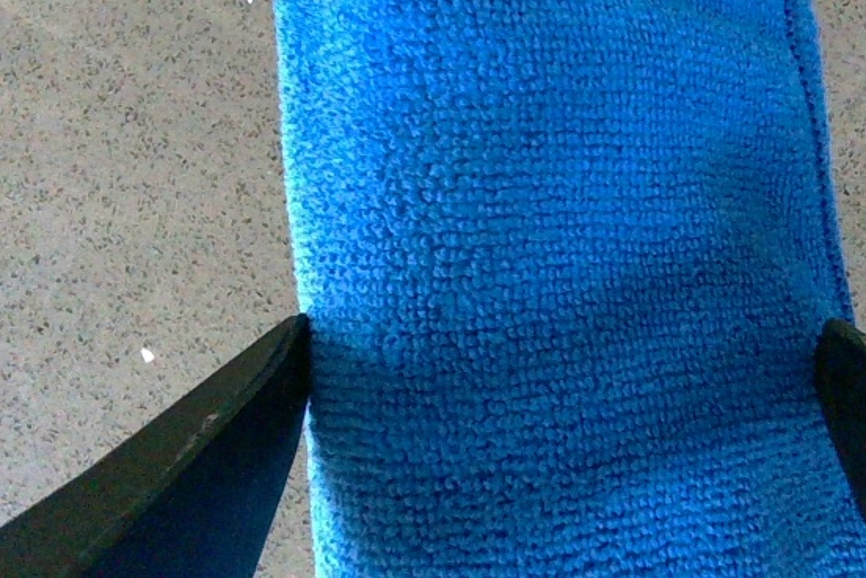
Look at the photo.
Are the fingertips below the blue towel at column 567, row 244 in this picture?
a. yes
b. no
a.

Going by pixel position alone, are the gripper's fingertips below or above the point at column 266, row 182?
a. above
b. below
b.

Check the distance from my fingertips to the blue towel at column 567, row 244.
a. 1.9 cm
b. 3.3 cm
a.

